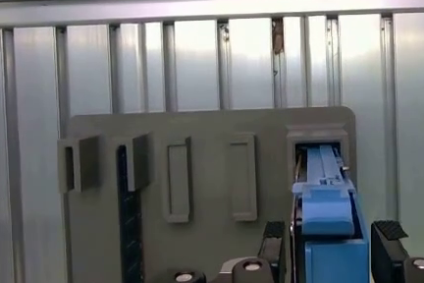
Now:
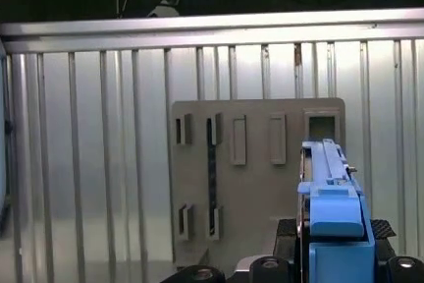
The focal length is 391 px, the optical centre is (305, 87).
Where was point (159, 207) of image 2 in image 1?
out of view
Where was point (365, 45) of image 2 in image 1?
[389, 21]
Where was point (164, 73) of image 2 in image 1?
[56, 69]
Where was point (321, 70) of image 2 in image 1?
[316, 62]
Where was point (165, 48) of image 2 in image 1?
[57, 26]
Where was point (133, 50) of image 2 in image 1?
[6, 30]
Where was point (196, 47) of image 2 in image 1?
[110, 25]
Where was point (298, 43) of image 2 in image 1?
[279, 17]
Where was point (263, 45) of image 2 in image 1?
[220, 21]
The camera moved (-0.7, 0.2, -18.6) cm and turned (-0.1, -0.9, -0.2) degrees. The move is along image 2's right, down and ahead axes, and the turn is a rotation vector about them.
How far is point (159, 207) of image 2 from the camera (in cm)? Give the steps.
Match in image 1: out of view, so can't triangulate
Depth by eye ≈ 47.4 cm
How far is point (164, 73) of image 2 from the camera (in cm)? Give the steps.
Match in image 1: (56, 69)
Lens distortion: small
With the camera's turn undone = (56, 69) rotated by (0.1, 0.9, 0.2) degrees = (65, 68)
Disparity in x = 65 − 164 = -99 px
Pixels from centre = 65 − 305 = -240 px
Depth = (focal length × move right − pixels from centre × move ahead) / disparity = (391 × (-0.7) − (-240) × (-18.6)) / (-99) = (-273.7 − 4464) / (-99) = -4737.7 / (-99) = 47.9 cm
